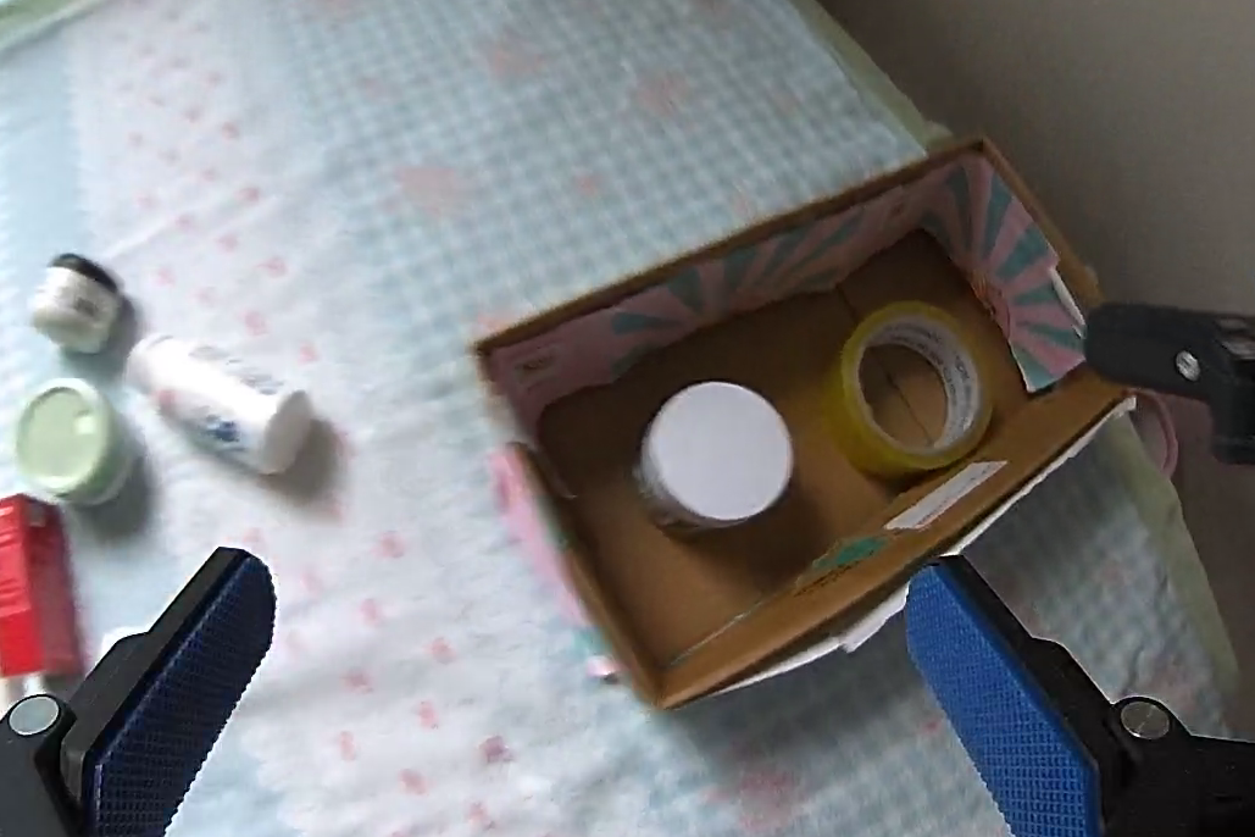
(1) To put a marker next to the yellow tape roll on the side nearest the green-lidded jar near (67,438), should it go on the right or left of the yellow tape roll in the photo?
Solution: left
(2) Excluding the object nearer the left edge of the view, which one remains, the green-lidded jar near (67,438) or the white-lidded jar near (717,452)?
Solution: the white-lidded jar
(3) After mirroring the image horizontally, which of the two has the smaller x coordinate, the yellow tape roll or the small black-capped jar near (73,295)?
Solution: the yellow tape roll
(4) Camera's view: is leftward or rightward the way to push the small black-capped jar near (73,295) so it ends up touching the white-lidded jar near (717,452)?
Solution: rightward
